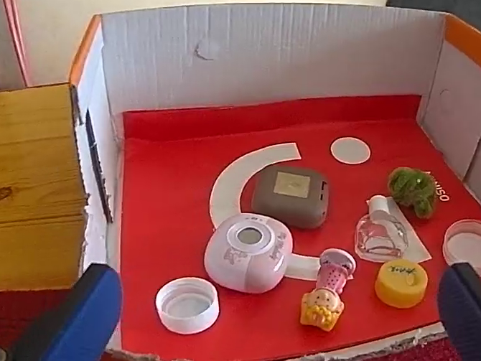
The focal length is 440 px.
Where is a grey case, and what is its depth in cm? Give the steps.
Location: (291, 197)
Opposite edges: (253, 189), (328, 202)
Size in the image = sqrt((328 - 253)**2 + (202 - 189)**2) = 76 px
Actual size ~ 4.5 cm
Depth = focal length * actual size / size in the image = 440 * 4.5 / 76 = 26.1 cm
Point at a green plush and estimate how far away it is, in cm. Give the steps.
Location: (415, 191)
Opposite edges: (405, 210), (420, 169)
Size in the image = sqrt((420 - 405)**2 + (210 - 169)**2) = 44 px
Actual size ~ 2.8 cm
Depth = focal length * actual size / size in the image = 440 * 2.8 / 44 = 28.0 cm
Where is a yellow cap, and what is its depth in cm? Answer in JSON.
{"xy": [400, 282], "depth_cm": 21.4}
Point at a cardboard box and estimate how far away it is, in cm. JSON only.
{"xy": [270, 52], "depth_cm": 30.5}
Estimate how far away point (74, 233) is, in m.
0.246
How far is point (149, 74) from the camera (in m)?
0.288
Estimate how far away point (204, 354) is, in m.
0.182
